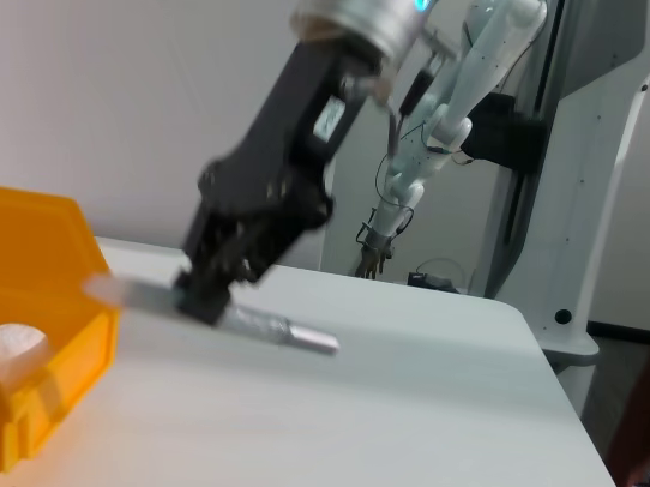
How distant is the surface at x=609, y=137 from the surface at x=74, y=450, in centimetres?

168.8 cm.

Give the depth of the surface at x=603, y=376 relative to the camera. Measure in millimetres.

2545 mm.

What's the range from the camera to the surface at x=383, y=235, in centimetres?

195.8 cm.

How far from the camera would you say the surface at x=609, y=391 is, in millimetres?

2420 mm.

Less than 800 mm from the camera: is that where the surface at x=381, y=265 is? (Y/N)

N.

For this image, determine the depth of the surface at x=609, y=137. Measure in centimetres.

181.5 cm.

